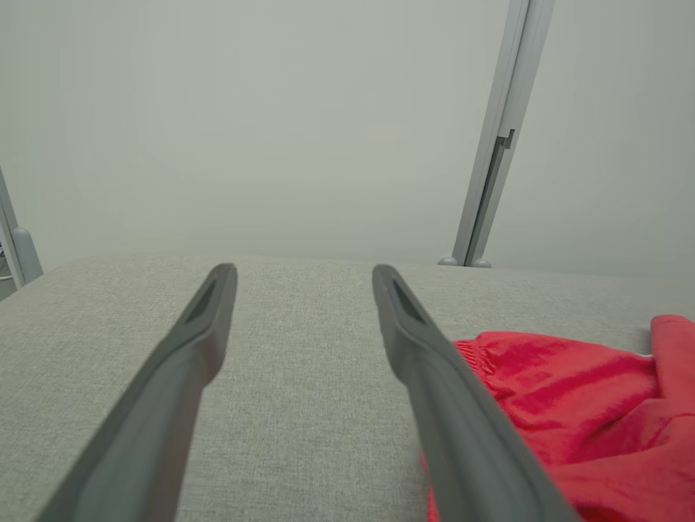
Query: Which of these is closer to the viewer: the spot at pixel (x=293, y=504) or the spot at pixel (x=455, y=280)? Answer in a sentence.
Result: Of the spot at pixel (x=293, y=504) and the spot at pixel (x=455, y=280), the camera is closer to the spot at pixel (x=293, y=504).
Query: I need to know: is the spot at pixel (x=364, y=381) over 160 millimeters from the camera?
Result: yep
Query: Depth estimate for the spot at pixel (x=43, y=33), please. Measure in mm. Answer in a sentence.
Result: Looking through the camera, the spot at pixel (x=43, y=33) is about 570 millimeters away.
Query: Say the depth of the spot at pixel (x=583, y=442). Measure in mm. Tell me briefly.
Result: The spot at pixel (x=583, y=442) sits 214 millimeters from the camera.
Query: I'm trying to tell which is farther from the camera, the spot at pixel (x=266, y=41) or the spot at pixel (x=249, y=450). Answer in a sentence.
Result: Of the pair the spot at pixel (x=266, y=41) and the spot at pixel (x=249, y=450), the one farther out is the spot at pixel (x=266, y=41).
